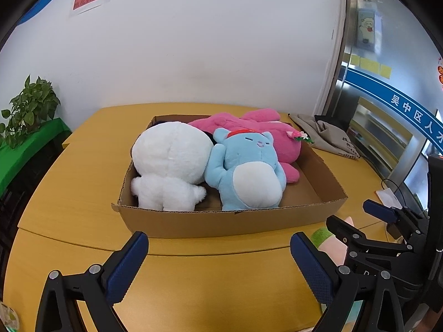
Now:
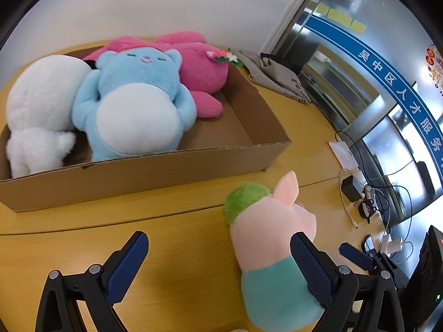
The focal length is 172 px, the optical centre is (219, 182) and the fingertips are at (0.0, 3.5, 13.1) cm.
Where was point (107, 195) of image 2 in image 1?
[232, 233]
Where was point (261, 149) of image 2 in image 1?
[330, 204]
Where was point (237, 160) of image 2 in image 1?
[315, 213]
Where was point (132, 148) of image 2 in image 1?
[256, 204]
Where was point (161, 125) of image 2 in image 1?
[275, 190]
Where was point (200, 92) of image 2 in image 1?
[284, 164]
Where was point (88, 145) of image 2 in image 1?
[219, 198]
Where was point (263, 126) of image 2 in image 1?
[329, 187]
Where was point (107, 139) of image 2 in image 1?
[242, 197]
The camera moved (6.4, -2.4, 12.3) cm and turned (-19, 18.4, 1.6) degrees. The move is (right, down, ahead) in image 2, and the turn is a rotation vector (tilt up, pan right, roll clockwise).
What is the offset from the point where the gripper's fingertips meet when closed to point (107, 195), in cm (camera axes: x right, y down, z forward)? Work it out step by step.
In image 1: (232, 233)
Lens distortion: too large to triangulate
Estimated depth ~ 17.8 cm
Right of the camera ~ -13.8 cm
Down from the camera ~ 1.5 cm
Offset = (right, down, depth) - fingertips = (-13.8, 1.5, 17.8) - (0.0, 3.5, 13.1) = (-13.8, -2.0, 4.7) cm
If I closed now, would that point be between the fingertips? no
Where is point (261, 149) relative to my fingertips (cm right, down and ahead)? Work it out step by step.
In image 1: (330, 204)
Lens distortion: too large to triangulate
Estimated depth ~ 21.9 cm
Right of the camera ~ 5.6 cm
Down from the camera ~ -4.4 cm
Offset = (right, down, depth) - fingertips = (5.6, -4.4, 21.9) - (0.0, 3.5, 13.1) = (5.6, -7.9, 8.8) cm
If I closed now, would that point be between the fingertips? no
